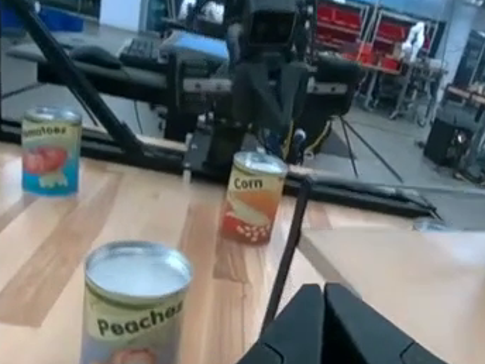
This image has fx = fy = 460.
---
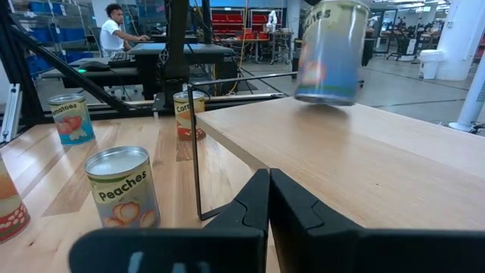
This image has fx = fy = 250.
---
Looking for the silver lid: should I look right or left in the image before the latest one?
left
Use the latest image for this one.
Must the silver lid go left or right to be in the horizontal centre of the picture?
right
